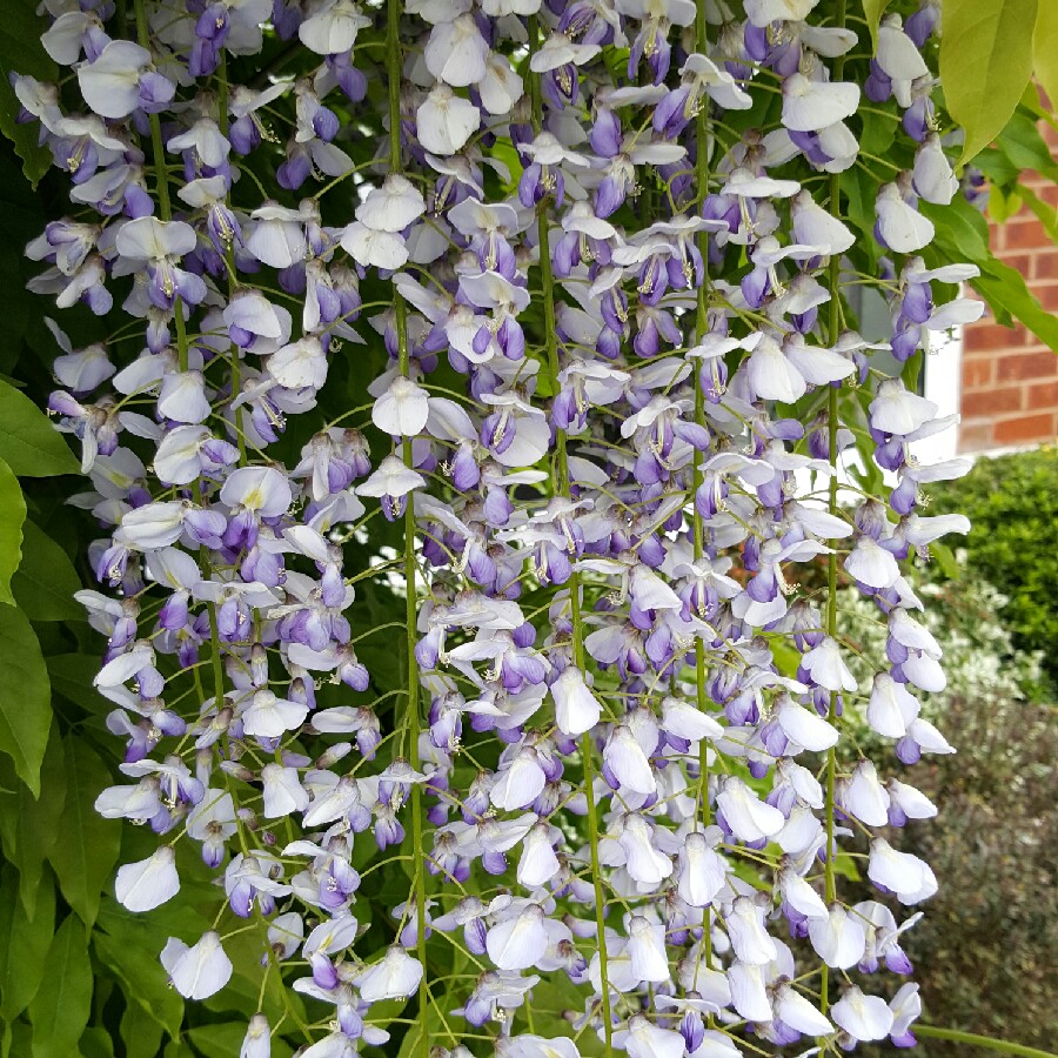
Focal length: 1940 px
Input: size check: the white flower seen at (817, 102) or the green leaf seen at (84, 832), which wins?
Output: the green leaf
Input: how far is the green leaf seen at (84, 832) from the green stem seen at (571, 580) in real life
Output: approx. 7.9 inches
Input: Where along the depth axis is the green leaf seen at (84, 832), counting from the camera?
Output: approx. 25.7 inches
